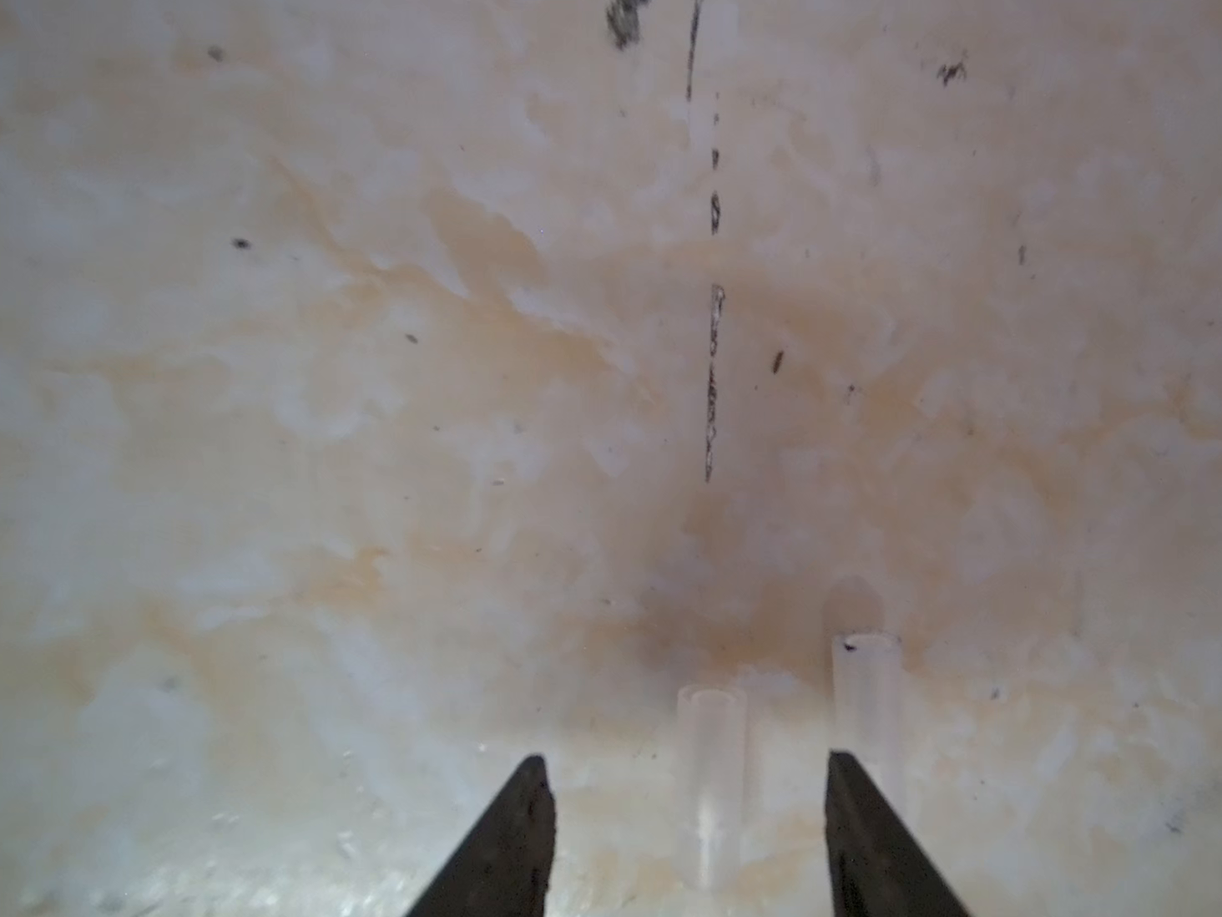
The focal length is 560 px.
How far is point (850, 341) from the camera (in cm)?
13.7
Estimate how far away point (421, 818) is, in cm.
12.2
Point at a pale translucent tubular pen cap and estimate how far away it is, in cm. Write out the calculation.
Position in the image: (709, 754)
Endpoints: (677, 786), (743, 788)
Apparent size = sqrt((743 - 677)**2 + (788 - 786)**2) = 66 px
Actual size ~ 1.6 cm
Distance = focal length * actual size / apparent size = 560 * 1.6 / 66 = 13.6 cm
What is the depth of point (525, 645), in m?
0.125
